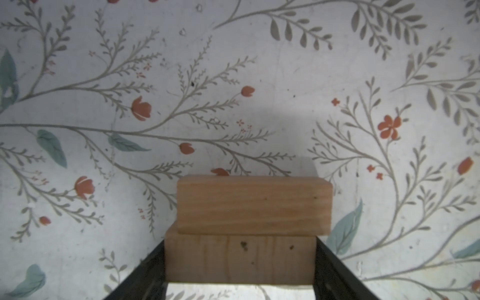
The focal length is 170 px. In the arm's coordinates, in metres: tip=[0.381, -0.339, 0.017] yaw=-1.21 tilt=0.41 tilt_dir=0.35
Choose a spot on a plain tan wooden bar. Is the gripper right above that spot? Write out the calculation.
Plain tan wooden bar: pixel (240, 259)
Spot straight below the gripper: (238, 247)
Gap right in the image: about 0.001 m
Gap up in the image: about 0.002 m
Image right, in the arm's axes = (cos(yaw), sin(yaw)) = (cos(-1.21), sin(-1.21)) = (0.353, -0.936)
Image up, in the arm's axes = (-sin(yaw), cos(yaw)) = (0.936, 0.353)
Move = gap right * image right + gap up * image up = 0.001 * (0.353, -0.936) + 0.002 * (0.936, 0.353) = (0.002, 0.000) m
Target = tip + move = (0.381, -0.339) + (0.002, 0.000) = (0.383, -0.339) m
Distance to move = sqrt(0.002^2 + 0.000^2) = 0.002 m
Lined up (within 0.02 m)? 0.002 < 0.02, so yes
